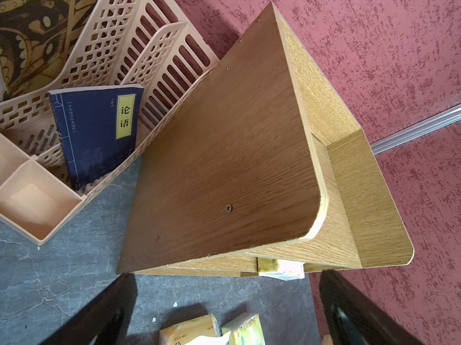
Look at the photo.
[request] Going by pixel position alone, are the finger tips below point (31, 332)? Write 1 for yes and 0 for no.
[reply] 0.
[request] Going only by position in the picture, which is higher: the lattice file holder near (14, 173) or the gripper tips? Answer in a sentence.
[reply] The lattice file holder near (14, 173) is higher in the picture.
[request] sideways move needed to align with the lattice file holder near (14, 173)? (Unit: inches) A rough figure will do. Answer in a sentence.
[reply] Compared with the fingertips, the lattice file holder near (14, 173) sits off to the side by 11 in to the left.
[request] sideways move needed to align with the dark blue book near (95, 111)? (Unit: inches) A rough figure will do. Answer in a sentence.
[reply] Compared with the fingertips, the dark blue book near (95, 111) sits off to the side by 8 in to the left.
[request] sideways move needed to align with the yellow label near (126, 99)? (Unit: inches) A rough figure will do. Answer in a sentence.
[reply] Compared with the fingertips, the yellow label near (126, 99) sits off to the side by 7 in to the left.
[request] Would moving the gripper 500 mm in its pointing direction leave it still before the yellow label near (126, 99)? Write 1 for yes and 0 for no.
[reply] 0
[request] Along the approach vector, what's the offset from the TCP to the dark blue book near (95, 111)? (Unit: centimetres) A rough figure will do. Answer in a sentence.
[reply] The forward distance from the fingertips along the gripper's pointing direction to the dark blue book near (95, 111) is 25 cm.
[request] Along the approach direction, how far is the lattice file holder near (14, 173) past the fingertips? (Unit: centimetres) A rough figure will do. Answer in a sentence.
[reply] Only counting the approach direction, the lattice file holder near (14, 173) is forward of the fingertip plane by 17 cm.
